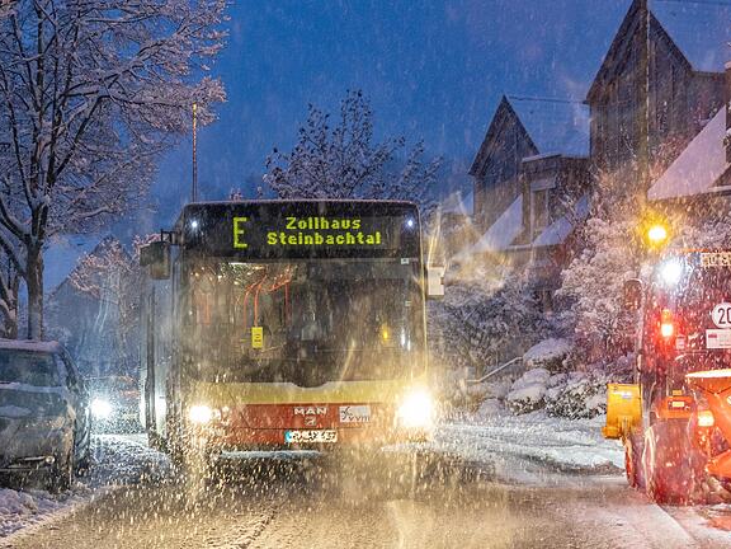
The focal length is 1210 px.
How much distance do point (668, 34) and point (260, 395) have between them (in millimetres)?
25129

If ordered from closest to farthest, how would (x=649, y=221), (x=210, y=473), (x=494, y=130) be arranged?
(x=210, y=473)
(x=649, y=221)
(x=494, y=130)

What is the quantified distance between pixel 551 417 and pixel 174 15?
12.6 meters

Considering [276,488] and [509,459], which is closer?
[276,488]

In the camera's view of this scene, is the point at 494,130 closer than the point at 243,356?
No

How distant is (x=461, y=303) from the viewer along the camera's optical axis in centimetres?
3854

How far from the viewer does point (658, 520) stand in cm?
1080

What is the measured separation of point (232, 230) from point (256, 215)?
345 mm

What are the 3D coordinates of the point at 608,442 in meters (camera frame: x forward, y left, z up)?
(20.38, -4.09, -2.83)

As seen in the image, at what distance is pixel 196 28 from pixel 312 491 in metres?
16.8

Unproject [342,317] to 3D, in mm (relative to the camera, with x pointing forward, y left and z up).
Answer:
(14101, 273, -495)

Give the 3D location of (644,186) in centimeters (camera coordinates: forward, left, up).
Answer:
(2220, -510, 161)

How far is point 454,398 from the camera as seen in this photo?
3385 cm

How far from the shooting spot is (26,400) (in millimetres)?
13430

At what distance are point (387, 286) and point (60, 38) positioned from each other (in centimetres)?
1547

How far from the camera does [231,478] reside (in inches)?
607

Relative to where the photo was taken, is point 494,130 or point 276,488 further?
point 494,130

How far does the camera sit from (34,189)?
2800 cm

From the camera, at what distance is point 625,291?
41.7 feet

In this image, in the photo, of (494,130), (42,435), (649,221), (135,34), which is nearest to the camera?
(42,435)

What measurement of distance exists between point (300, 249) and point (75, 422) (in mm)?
3278

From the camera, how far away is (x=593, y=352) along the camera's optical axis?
3092 centimetres

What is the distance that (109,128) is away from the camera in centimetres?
3021
